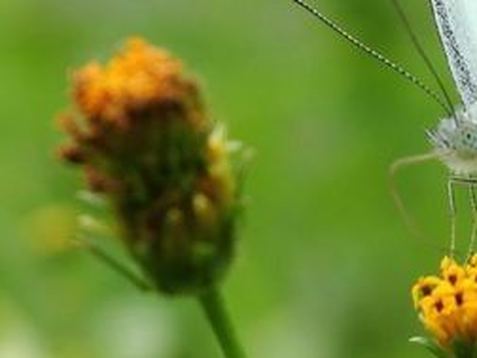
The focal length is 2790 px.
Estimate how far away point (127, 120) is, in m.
0.17
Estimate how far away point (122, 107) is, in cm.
16.7
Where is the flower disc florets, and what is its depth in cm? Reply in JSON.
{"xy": [156, 165], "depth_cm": 16.6}
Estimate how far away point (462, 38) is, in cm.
20.1
